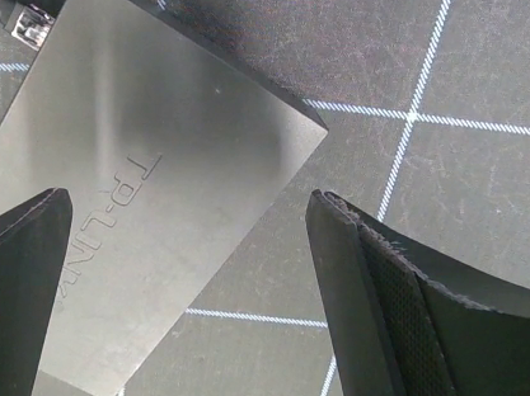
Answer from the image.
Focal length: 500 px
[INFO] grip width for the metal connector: 0.013 meters
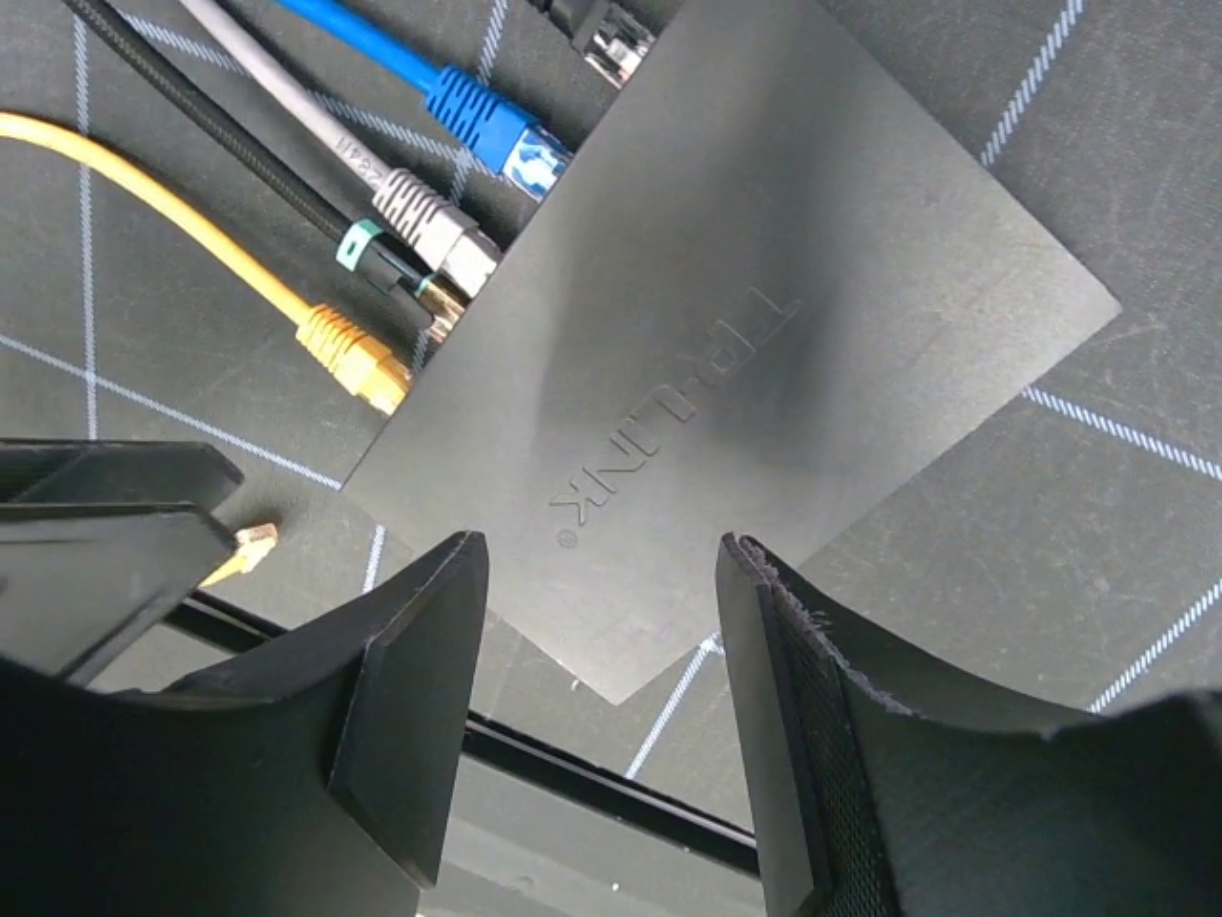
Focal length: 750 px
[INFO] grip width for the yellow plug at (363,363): 0.014 meters
